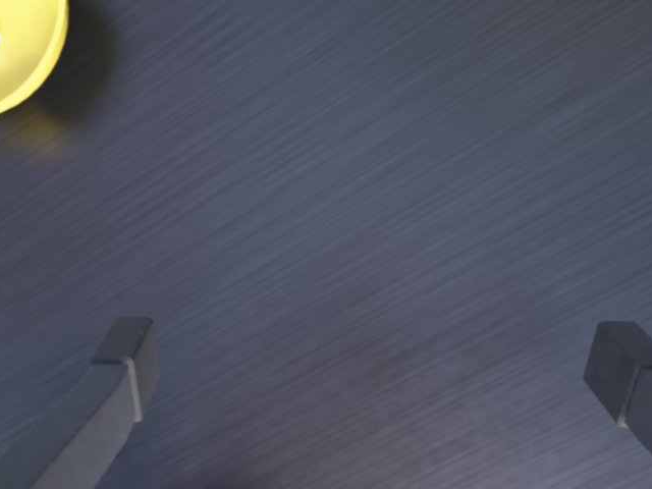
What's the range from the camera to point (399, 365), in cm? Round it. 20 centimeters
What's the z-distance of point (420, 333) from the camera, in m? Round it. 0.20 meters
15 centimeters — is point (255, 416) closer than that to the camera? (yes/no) no
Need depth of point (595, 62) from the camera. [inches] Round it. 8 inches
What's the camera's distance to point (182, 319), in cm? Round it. 22 centimeters
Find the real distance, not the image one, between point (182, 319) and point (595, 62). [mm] 190 millimeters
